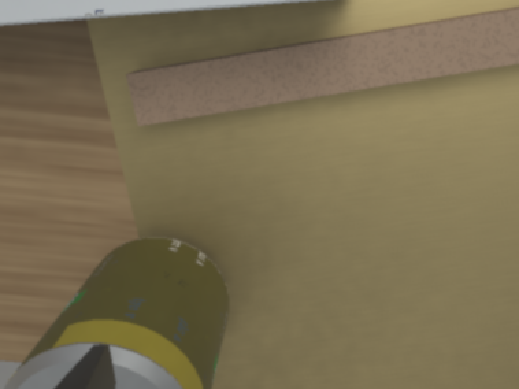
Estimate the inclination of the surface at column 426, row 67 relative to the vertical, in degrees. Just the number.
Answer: 90
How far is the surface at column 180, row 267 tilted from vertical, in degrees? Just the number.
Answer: 0
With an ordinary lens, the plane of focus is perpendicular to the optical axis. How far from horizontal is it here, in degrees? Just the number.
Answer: 18
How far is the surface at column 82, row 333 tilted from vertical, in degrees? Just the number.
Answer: 0
